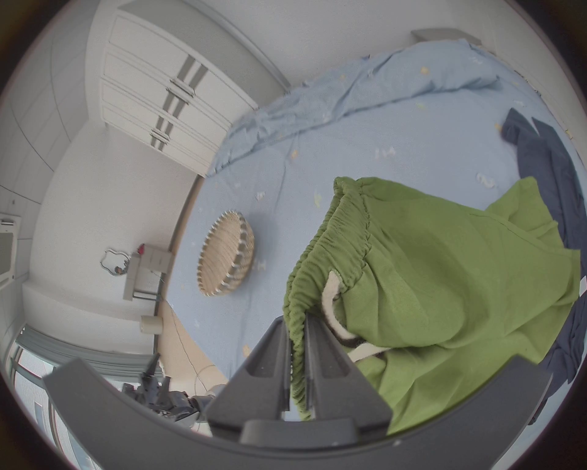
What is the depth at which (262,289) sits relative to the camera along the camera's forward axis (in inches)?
15.38

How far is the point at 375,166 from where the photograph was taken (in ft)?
1.046

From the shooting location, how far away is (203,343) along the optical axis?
468mm

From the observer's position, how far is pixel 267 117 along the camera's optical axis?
2.120 feet

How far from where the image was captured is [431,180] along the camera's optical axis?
0.234 m

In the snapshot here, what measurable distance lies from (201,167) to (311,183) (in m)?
2.075

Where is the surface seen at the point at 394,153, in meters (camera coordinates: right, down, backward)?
(0.233, -0.187, -0.298)

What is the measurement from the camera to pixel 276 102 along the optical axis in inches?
29.78

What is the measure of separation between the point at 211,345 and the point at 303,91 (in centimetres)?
115.7

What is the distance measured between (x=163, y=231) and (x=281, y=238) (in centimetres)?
328.5

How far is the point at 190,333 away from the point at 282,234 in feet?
1.999

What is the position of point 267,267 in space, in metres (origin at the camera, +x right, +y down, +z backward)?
(-0.066, 0.085, -0.405)

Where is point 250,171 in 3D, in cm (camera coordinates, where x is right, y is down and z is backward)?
(-18.4, -28.1, -66.0)

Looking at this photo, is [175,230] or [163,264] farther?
[175,230]

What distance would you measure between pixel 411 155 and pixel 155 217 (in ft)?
11.687

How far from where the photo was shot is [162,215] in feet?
8.229

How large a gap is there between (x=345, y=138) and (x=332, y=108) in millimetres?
154

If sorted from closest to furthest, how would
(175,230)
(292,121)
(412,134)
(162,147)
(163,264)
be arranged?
(412,134)
(292,121)
(162,147)
(163,264)
(175,230)

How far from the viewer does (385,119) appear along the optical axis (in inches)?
13.33

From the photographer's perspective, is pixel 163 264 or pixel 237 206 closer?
pixel 237 206

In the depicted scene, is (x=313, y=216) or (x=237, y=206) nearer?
(x=313, y=216)

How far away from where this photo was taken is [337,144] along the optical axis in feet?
1.350

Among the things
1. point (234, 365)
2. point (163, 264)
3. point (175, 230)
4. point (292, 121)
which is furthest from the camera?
point (175, 230)
